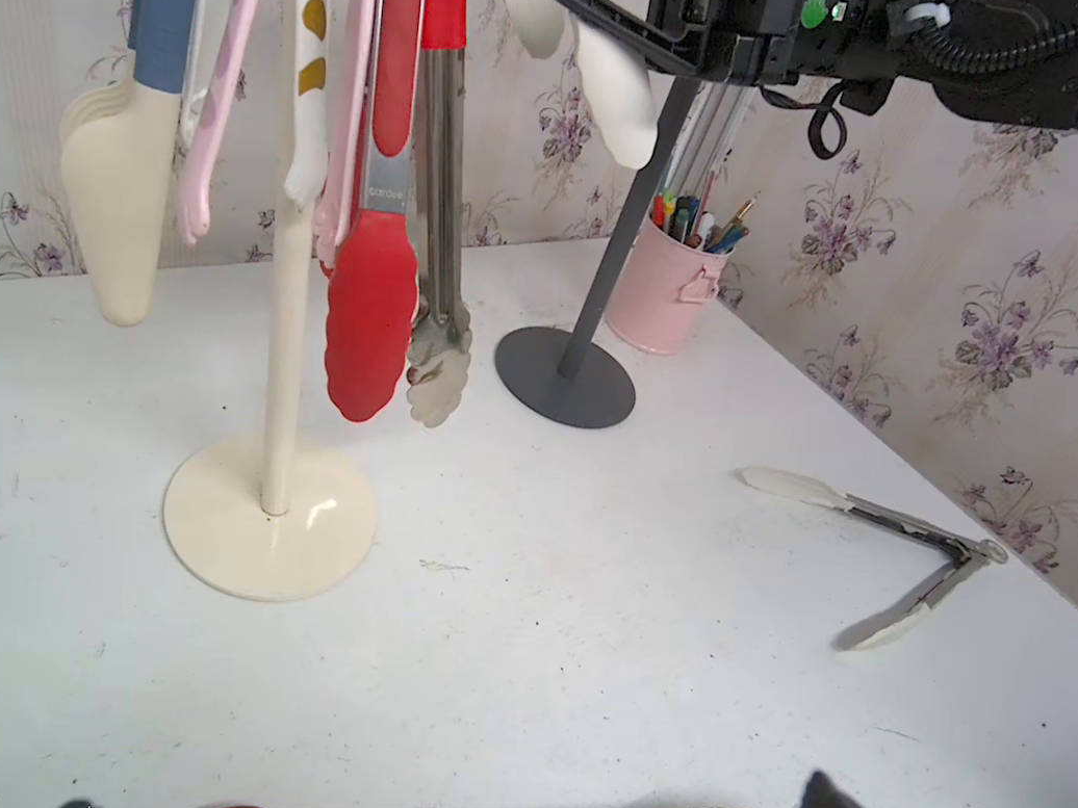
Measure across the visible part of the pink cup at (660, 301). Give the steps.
Physical span ≈ 10.7 cm
Opposite edges: (642, 348), (684, 246)
Span in the image = √((684 - 642)² + (348 - 246)²) = 110 px
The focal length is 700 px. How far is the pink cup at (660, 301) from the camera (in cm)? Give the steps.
Depth = focal length · physical span / span in the image = 700 · 10.7 / 110 = 68.1 cm
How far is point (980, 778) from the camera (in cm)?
46.7
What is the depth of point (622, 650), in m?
0.468
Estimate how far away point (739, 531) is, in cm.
58.0
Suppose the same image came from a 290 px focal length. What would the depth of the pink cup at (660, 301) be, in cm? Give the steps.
Depth = focal length · physical span / span in the image = 290 · 10.7 / 110 = 28.2 cm
